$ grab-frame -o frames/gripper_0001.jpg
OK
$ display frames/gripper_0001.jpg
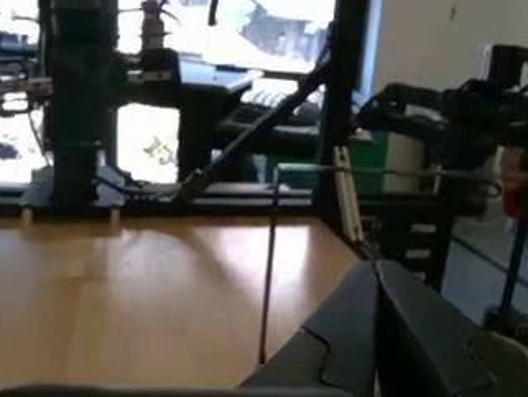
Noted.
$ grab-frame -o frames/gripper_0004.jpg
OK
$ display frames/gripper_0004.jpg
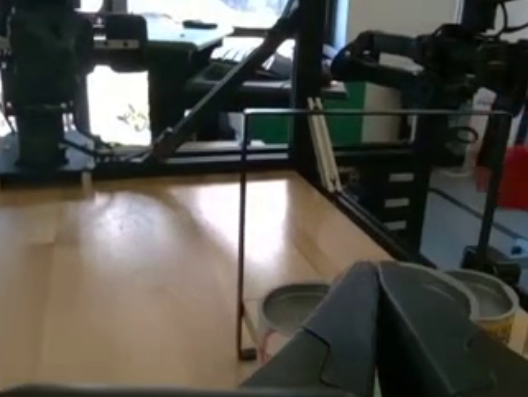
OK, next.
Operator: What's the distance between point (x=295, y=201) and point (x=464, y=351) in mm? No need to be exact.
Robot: 629
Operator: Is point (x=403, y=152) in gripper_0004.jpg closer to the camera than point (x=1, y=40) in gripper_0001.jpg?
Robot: yes
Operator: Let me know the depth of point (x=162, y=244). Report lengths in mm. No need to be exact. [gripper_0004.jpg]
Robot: 567
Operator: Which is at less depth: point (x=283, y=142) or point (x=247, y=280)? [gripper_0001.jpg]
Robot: point (x=247, y=280)
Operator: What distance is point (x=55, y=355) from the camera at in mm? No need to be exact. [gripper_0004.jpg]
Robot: 394
